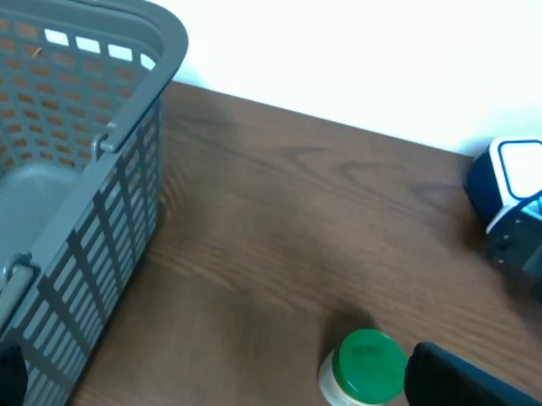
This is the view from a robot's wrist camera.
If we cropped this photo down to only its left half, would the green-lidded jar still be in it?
no

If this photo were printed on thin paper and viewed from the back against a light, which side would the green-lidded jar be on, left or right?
left

